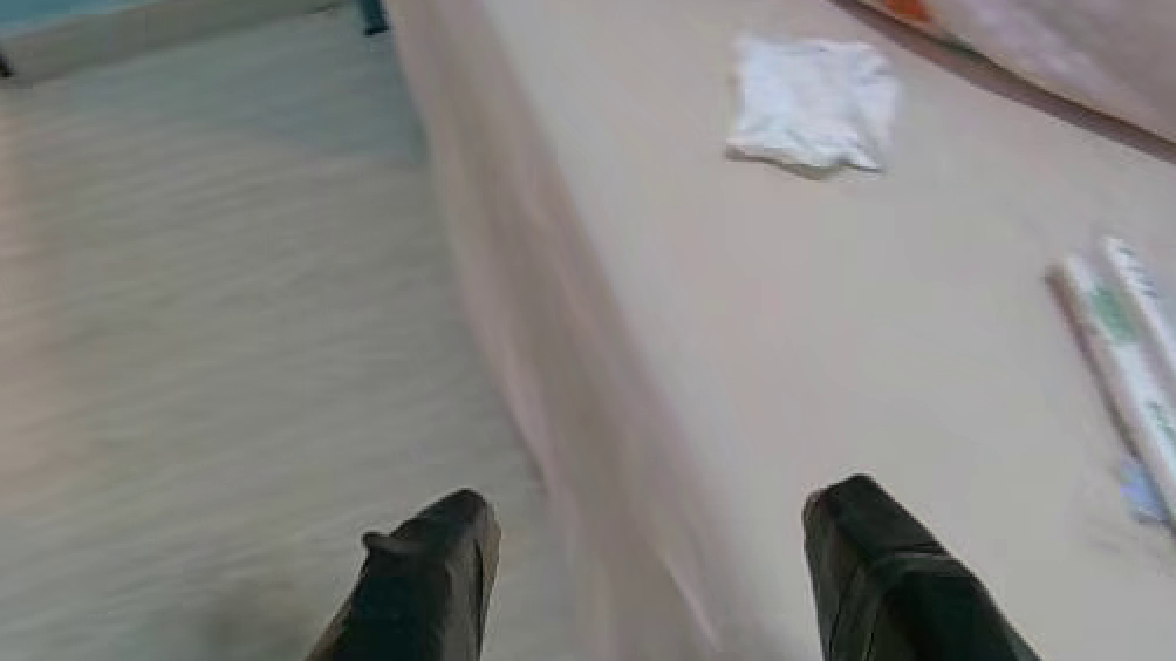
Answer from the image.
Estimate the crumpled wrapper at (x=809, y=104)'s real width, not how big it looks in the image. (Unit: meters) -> around 0.069m
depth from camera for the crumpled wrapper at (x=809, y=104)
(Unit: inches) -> around 16.3in
